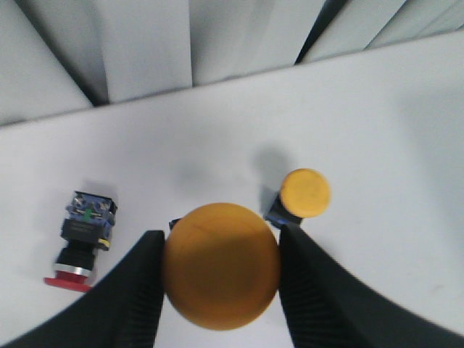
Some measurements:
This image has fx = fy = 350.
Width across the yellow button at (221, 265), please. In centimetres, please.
About 3.5 centimetres, judging by the image.
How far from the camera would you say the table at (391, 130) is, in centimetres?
Its depth is about 38.6 centimetres.
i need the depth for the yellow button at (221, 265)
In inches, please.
About 4.1 inches.
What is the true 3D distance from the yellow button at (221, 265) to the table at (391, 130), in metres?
Just about 0.337 metres.
